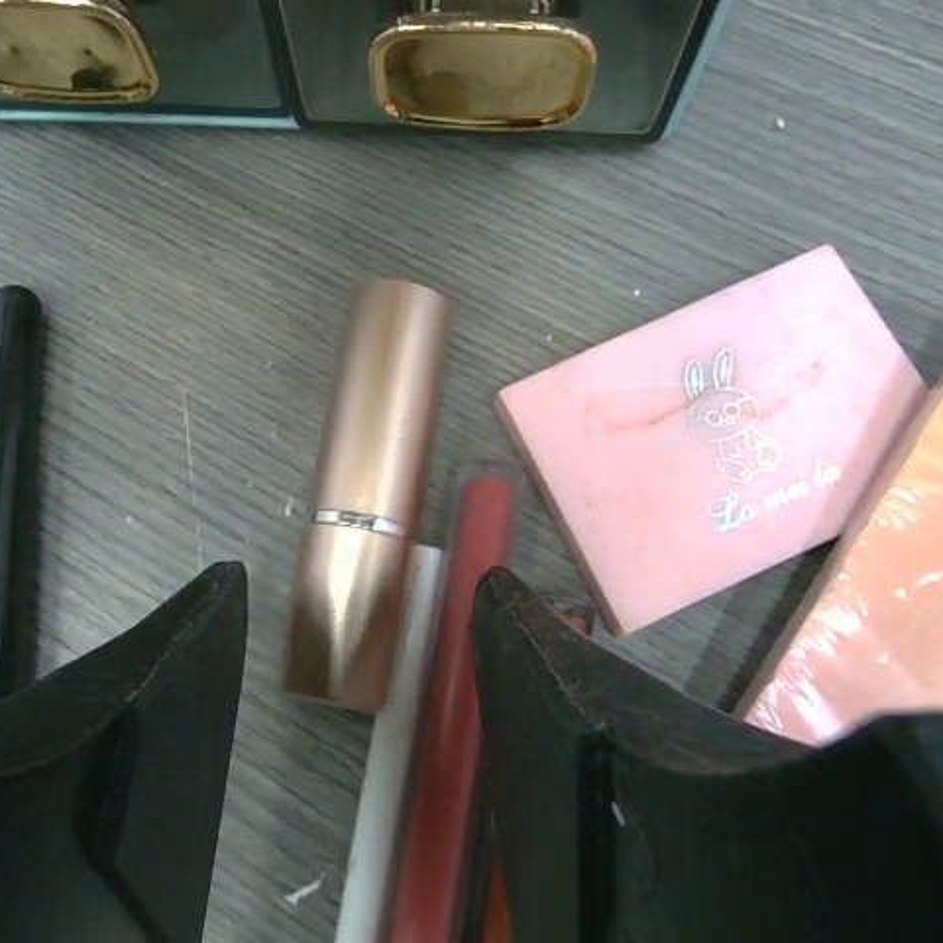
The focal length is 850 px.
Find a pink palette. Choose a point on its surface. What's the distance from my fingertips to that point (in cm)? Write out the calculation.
Where the fingertips would meet: at (353, 585), depth ~ 14.9 cm
Pink palette: at (708, 433), depth ~ 15.9 cm
Forward = object depth - fingertip depth = 15.9 - 14.9 = 1.0 cm
Right of the fingertips ~ 6.6 cm
Down from the fingertips ~ -2.7 cm
Distance = sqrt(forward**2 + right**2 + down**2) = sqrt(1.0**2 + 6.6**2 + (-2.7)**2) = 7.2 cm
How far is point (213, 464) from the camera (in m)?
0.175
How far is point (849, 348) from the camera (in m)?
0.159
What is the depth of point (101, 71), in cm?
16.0
